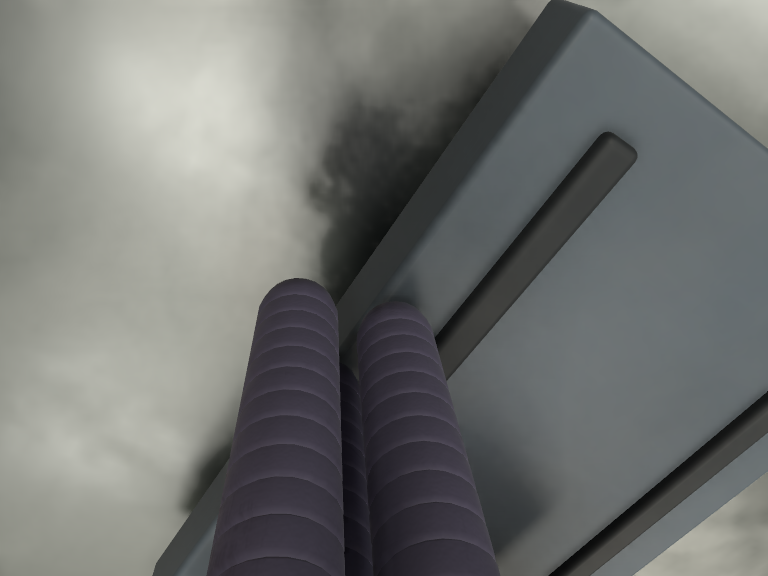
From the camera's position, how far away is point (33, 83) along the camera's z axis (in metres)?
0.145

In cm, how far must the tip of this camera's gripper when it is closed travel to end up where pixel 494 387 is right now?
4.3

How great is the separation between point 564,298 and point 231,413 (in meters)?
0.118

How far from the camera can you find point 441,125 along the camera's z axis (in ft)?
0.509

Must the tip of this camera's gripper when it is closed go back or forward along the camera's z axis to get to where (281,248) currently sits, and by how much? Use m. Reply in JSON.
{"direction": "forward", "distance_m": 0.030}

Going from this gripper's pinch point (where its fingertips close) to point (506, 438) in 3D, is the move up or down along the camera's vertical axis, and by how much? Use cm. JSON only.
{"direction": "down", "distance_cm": 3.0}

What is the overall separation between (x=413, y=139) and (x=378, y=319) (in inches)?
2.19

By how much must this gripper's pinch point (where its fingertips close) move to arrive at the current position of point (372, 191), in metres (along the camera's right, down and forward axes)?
(0.007, -0.036, 0.023)

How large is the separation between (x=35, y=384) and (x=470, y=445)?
137mm

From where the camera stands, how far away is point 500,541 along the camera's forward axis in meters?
0.184

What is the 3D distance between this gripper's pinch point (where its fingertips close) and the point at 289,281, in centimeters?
2.1

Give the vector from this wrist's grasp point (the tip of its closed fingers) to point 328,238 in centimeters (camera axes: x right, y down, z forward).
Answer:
(-0.5, -2.4, 3.0)

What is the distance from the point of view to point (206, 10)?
139 mm

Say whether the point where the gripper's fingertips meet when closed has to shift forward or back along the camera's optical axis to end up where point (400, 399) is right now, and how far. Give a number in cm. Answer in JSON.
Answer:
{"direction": "back", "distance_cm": 3.8}

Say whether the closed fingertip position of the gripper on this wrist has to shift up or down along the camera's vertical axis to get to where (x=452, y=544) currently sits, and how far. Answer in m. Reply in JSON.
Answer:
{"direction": "down", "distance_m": 0.023}

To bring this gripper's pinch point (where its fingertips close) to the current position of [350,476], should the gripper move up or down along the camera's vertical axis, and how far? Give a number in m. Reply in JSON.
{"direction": "down", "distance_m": 0.024}

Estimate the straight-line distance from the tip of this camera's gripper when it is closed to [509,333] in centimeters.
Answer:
4.1

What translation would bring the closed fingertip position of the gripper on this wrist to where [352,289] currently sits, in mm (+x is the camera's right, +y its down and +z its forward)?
(2, -10, 18)

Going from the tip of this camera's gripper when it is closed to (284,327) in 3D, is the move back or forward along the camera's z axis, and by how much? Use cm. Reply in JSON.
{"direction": "back", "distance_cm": 3.0}

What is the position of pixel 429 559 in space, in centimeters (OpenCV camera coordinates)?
(0.6, 3.4, 7.5)
